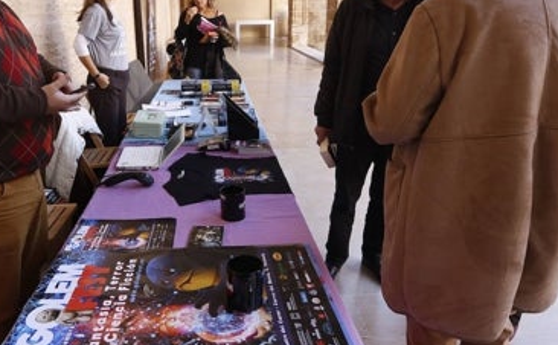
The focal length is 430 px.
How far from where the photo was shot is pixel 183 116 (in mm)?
2751

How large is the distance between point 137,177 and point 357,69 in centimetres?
116

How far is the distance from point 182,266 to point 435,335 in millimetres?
826

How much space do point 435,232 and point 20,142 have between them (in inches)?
54.3

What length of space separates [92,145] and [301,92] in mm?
4499

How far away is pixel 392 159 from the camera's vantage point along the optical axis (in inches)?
57.0

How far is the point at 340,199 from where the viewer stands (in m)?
2.50

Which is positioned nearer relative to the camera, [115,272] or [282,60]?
[115,272]

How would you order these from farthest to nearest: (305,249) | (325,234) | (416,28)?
(325,234), (305,249), (416,28)

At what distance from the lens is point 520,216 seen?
1.20 metres

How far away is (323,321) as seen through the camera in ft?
3.52

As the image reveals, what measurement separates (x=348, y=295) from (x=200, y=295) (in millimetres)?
1564

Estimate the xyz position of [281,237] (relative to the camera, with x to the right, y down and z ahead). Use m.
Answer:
(0.00, 0.21, 1.46)

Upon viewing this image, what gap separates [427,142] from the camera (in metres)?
1.24

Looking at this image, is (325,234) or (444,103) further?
(325,234)

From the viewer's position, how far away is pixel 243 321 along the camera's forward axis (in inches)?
40.9

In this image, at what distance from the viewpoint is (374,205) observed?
8.42ft

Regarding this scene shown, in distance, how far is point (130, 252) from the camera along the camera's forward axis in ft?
4.16

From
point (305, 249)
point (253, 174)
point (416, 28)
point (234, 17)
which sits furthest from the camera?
point (234, 17)

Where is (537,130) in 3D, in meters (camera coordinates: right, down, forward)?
(0.63, -0.11, 1.17)

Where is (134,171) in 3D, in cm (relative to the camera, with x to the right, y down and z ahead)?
(-65, 0, 182)

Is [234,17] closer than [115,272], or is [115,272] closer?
[115,272]

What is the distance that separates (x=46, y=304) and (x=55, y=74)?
40.4 inches
